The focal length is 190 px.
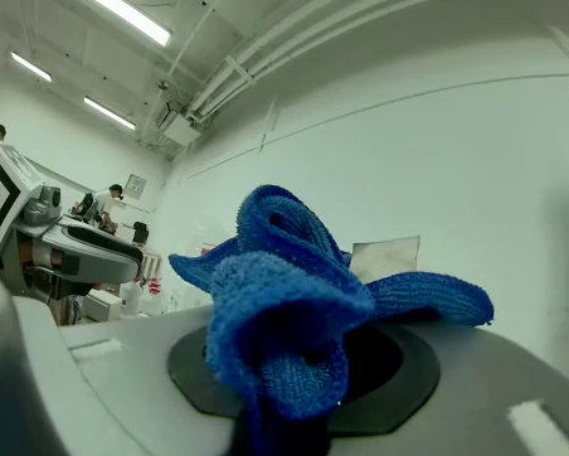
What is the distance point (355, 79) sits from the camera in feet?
3.616

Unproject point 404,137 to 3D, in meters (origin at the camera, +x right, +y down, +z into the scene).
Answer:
(0.613, -0.450, 0.778)

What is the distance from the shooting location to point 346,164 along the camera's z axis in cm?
99.3

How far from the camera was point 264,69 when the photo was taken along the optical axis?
1.403 metres

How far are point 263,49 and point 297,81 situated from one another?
0.502 meters

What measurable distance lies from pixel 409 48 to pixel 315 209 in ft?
4.653

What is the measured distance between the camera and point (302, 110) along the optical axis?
141.4 centimetres

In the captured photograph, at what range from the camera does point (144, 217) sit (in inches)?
161.36

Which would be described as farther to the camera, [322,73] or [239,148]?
[239,148]

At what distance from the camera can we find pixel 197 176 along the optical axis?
8.737 ft

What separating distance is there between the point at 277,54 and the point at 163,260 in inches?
118.53

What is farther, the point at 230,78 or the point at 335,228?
the point at 230,78

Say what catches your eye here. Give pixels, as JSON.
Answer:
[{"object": "blue cloth", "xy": [280, 314]}]

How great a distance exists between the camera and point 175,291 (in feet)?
4.375

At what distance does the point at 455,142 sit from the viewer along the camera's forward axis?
0.598 meters

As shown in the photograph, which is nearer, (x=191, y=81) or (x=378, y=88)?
(x=378, y=88)

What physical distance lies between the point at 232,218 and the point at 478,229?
1.640 m

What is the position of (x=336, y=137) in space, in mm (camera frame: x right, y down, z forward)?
(330, -575, 1091)
